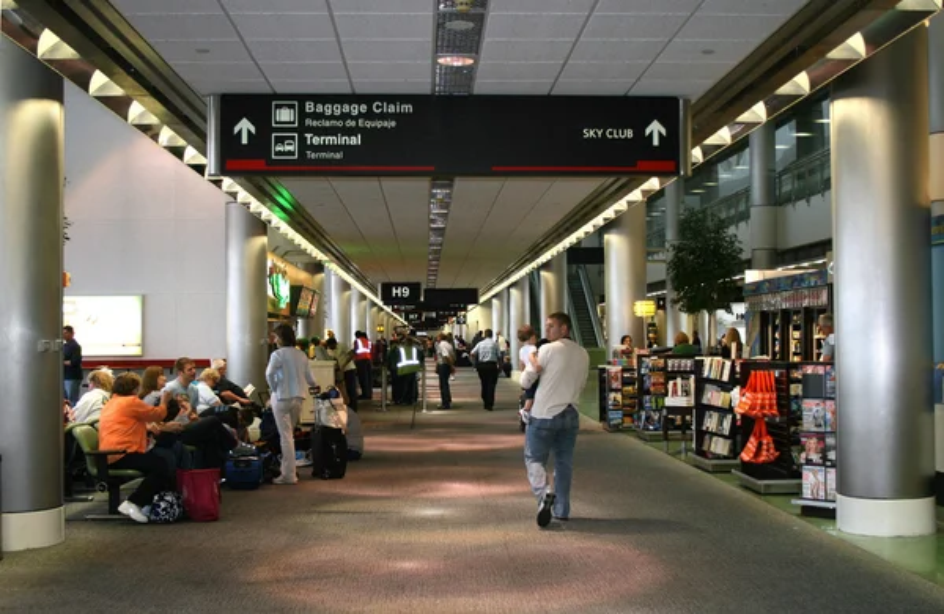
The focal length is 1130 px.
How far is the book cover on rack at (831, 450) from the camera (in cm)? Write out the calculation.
Endpoints: (830, 433), (830, 466)
True span ≈ 27.0 cm
Apparent span = 466 − 433 = 33 px
Distance from the camera = focal length × true span / apparent span = 1130 × 27.0 / 33 = 924.5 cm
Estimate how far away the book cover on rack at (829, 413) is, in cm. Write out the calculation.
Endpoints: (830, 400), (831, 431)
True span ≈ 26.0 cm
Apparent span = √((831 − 830)² + (431 − 400)²) = 31 px
Distance from the camera = focal length × true span / apparent span = 1130 × 26.0 / 31 = 947.7 cm
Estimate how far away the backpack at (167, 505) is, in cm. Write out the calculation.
Endpoints: (146, 509), (183, 509)
True span ≈ 29.9 cm
Apparent span = 183 − 146 = 37 px
Distance from the camera = focal length × true span / apparent span = 1130 × 29.9 / 37 = 913.2 cm
